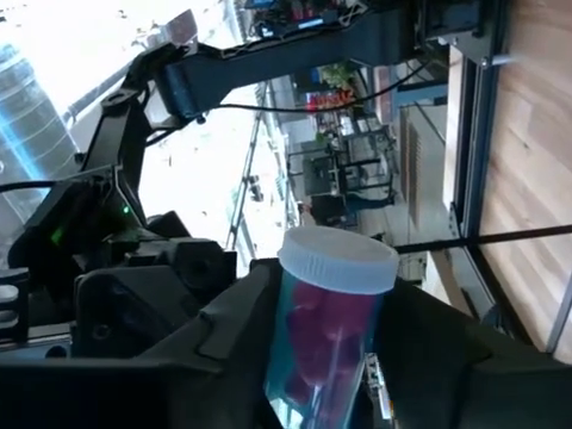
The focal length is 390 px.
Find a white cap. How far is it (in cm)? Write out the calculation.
Position in the image: (337, 260)
Opposite edges: (283, 246), (396, 275)
Apparent size = sqrt((396 - 283)**2 + (275 - 246)**2) = 117 px
True size ~ 2.6 cm
Distance = focal length * true size / apparent size = 390 * 2.6 / 117 = 8.7 cm
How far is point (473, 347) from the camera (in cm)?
6.3
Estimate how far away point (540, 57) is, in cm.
38.7
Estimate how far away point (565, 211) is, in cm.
38.4
